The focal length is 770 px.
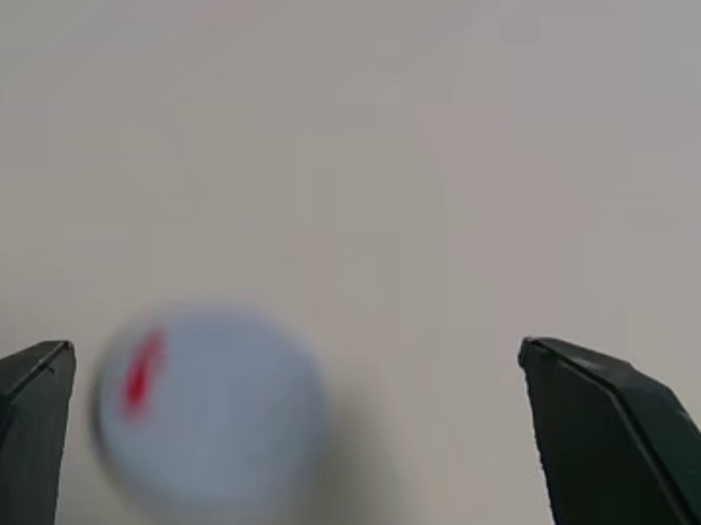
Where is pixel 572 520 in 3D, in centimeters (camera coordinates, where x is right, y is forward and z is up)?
(3.0, 10.9, -3.5)

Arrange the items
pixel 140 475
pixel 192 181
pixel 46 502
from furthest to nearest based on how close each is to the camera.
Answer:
pixel 192 181 > pixel 140 475 > pixel 46 502

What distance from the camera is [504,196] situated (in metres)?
0.220

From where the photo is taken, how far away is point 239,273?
7.56 inches

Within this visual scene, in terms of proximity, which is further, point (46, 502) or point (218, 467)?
point (218, 467)

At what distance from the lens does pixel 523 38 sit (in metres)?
0.265

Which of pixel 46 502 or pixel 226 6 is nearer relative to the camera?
pixel 46 502

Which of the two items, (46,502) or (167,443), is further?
(167,443)

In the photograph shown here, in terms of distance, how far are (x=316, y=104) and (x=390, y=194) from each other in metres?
0.040

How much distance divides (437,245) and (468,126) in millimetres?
48

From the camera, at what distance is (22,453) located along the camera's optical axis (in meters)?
0.091

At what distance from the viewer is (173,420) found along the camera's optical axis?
0.162 meters

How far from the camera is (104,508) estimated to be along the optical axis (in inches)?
5.88

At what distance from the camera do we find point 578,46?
0.873ft

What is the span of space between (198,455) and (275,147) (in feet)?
0.316

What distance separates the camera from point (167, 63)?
23.7 cm

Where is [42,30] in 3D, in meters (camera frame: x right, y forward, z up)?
(-0.098, 0.240, 0.074)

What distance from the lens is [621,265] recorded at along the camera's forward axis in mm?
210

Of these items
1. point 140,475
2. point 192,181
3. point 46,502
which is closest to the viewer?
point 46,502

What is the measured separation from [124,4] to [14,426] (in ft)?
0.645

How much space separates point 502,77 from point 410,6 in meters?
0.042

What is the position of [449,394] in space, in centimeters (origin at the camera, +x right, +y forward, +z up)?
(2.2, 17.8, -3.0)

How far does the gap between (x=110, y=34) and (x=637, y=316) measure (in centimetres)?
17.5
